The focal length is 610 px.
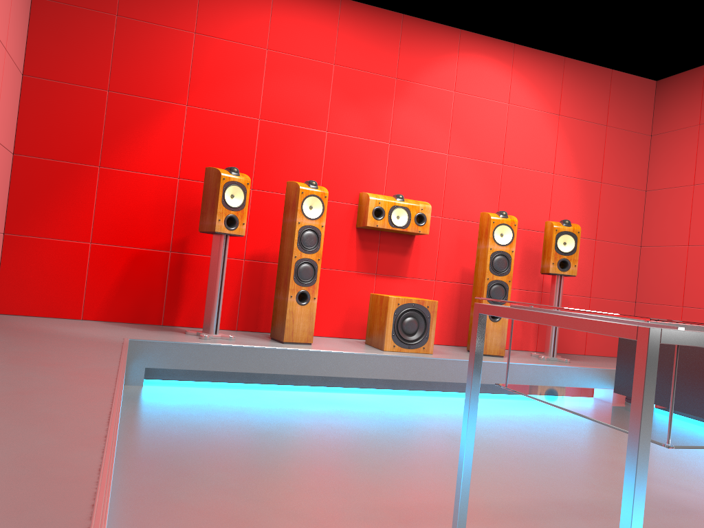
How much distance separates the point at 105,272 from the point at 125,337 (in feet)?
2.65

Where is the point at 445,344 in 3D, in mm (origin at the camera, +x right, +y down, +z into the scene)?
(741, 638, 4812)

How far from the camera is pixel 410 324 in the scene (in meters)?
4.03

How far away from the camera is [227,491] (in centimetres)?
191

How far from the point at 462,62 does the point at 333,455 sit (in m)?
3.51

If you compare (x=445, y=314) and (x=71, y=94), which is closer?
(x=71, y=94)

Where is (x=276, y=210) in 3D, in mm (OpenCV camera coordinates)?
(-542, -380, 4348)

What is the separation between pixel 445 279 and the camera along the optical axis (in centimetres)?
480

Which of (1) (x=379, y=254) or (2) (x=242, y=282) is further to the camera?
(1) (x=379, y=254)

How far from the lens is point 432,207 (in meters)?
4.76

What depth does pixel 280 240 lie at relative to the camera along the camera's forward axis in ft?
13.2

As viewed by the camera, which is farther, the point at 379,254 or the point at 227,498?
the point at 379,254

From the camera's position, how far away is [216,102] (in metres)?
4.20

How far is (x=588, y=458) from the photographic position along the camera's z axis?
2765 mm

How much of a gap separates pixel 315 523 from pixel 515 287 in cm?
363

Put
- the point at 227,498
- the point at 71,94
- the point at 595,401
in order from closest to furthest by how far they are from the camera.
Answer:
1. the point at 595,401
2. the point at 227,498
3. the point at 71,94

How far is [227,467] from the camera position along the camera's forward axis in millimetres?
2128

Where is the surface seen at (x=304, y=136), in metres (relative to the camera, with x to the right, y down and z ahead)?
(-0.34, -0.92, 4.41)

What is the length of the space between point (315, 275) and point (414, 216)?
117 cm

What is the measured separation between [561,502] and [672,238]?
3.73 meters

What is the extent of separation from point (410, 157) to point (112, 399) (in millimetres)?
3275

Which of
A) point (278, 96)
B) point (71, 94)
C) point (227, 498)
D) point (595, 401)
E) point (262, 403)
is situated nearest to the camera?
point (595, 401)

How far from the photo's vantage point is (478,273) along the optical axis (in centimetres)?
449
